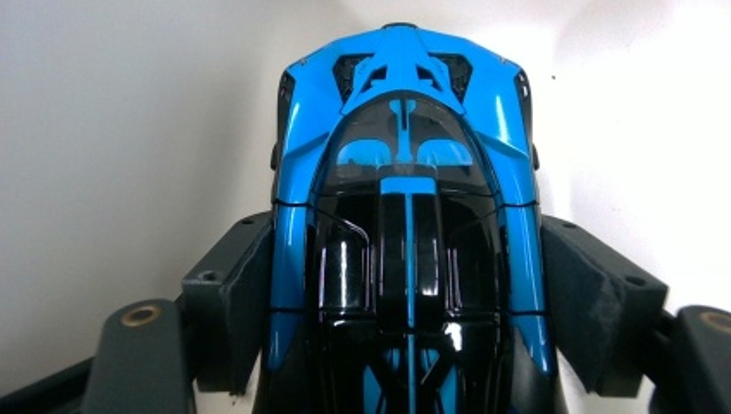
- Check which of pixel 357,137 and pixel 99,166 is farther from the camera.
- pixel 99,166
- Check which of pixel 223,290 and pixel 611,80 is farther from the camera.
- pixel 611,80
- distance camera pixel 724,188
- 0.148 metres
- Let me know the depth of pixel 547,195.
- 0.162 metres
